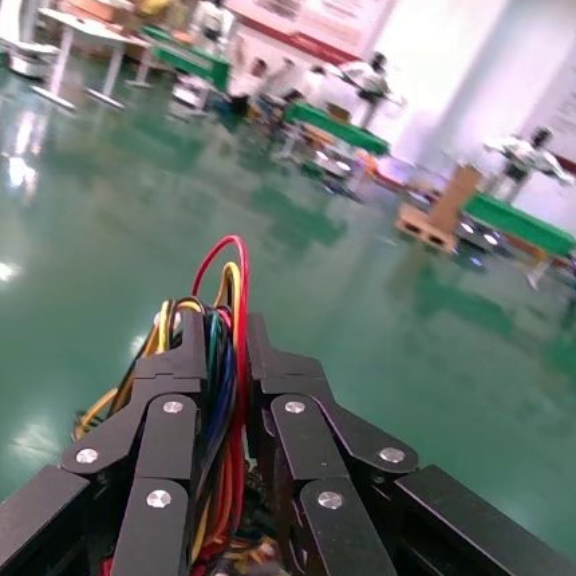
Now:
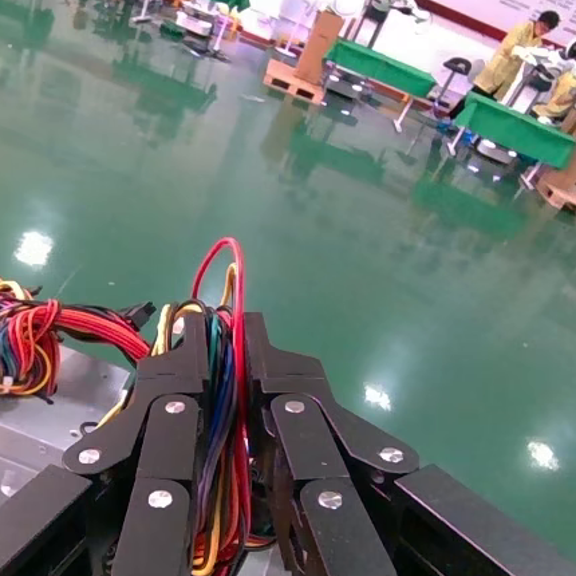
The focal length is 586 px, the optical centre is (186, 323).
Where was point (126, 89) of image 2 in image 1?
[259, 216]
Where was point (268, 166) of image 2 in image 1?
[392, 306]
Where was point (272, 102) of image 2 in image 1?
[401, 244]
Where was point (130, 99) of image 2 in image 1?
[261, 226]
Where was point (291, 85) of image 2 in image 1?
[423, 230]
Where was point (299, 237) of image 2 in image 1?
[419, 383]
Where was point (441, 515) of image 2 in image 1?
on the gripper
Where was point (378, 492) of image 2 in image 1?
on the gripper
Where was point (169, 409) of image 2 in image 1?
on the gripper
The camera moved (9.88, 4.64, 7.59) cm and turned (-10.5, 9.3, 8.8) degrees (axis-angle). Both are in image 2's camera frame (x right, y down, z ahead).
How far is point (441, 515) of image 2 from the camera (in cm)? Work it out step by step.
Match in image 1: it moves with the camera, so can't triangulate
Estimated depth ≈ 8.6 cm
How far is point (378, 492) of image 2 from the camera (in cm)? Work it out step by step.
Match in image 1: it moves with the camera, so can't triangulate
Estimated depth ≈ 9.7 cm
